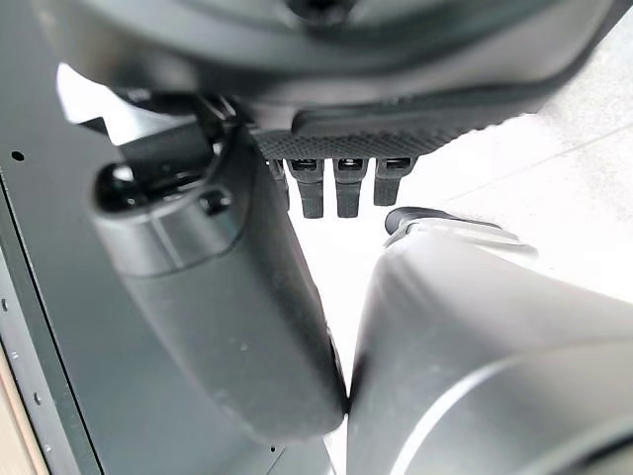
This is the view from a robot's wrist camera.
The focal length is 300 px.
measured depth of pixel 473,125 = 0.069 m
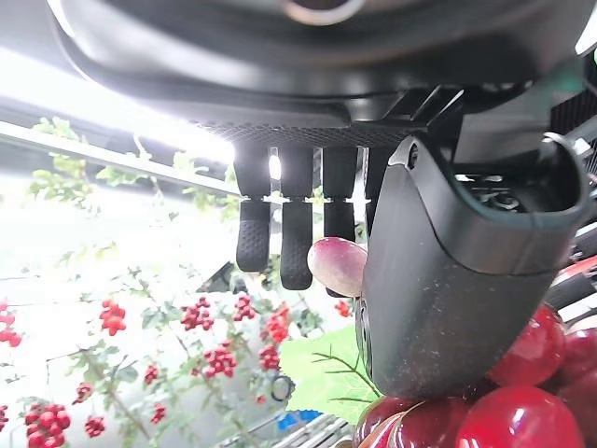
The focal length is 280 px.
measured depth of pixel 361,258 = 0.109 m
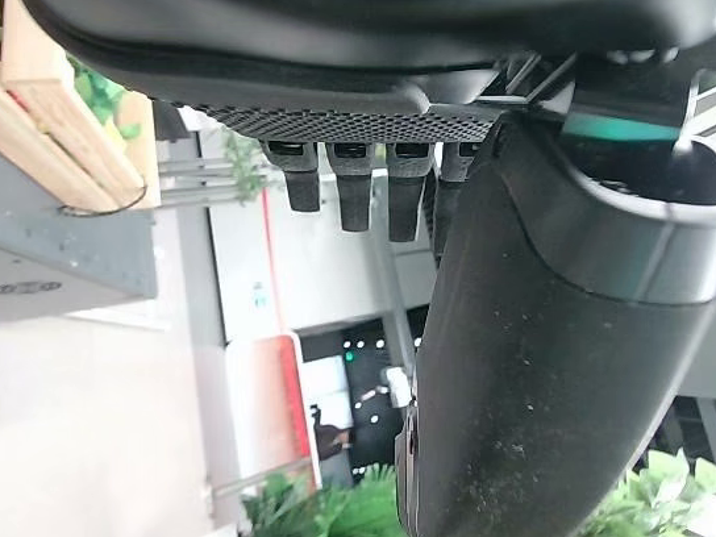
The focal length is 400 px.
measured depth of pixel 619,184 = 0.057 m
